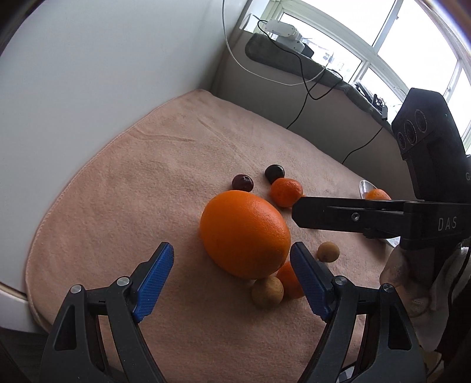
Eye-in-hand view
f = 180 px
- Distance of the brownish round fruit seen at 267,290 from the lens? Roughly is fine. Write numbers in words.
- twelve centimetres
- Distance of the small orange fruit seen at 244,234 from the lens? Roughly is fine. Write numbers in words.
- eleven centimetres
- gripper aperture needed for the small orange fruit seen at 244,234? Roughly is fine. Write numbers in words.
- seven centimetres
